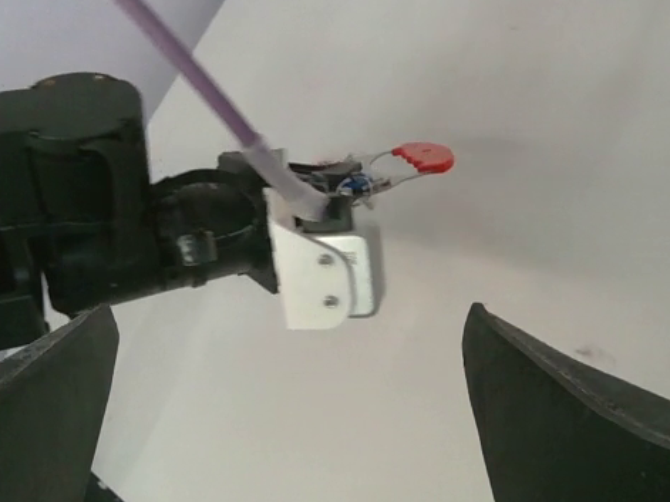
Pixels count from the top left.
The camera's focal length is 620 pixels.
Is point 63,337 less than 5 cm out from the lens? nope
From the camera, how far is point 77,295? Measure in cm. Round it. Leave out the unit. 30
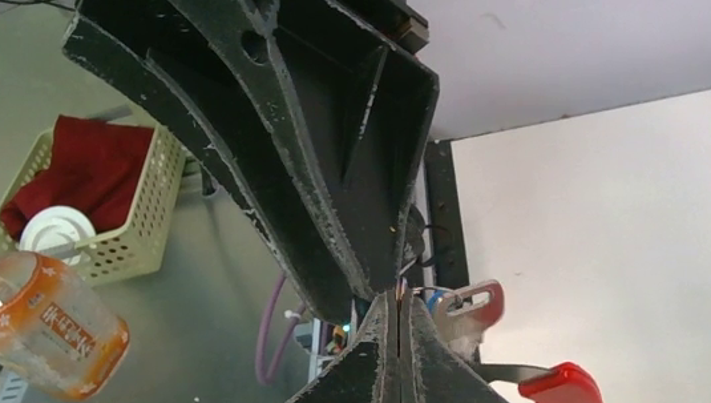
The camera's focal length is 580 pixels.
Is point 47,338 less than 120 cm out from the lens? yep
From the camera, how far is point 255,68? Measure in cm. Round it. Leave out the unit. 16
